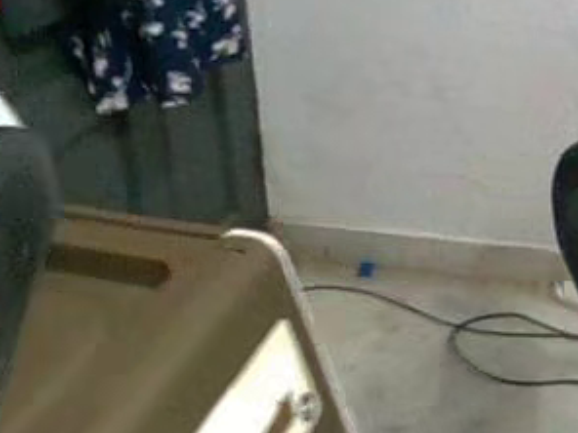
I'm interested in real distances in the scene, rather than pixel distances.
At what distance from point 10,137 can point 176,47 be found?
88.7 centimetres

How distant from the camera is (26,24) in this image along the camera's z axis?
0.847m

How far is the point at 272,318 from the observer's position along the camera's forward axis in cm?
35.8

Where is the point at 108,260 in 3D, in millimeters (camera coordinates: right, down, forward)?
(-85, 20, 373)

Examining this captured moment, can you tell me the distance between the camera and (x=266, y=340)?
0.350 metres

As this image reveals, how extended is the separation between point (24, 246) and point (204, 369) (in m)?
0.228

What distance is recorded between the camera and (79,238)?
0.384m

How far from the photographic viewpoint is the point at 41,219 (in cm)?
9.5

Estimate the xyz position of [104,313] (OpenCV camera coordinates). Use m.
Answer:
(-0.081, 0.041, 0.349)

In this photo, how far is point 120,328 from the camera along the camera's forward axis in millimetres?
332

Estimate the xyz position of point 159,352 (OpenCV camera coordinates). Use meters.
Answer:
(-0.049, 0.050, 0.303)

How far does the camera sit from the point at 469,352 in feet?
4.340

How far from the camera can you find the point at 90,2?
0.920 metres

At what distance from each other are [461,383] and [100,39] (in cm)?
75.1

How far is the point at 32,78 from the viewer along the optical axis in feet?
2.934
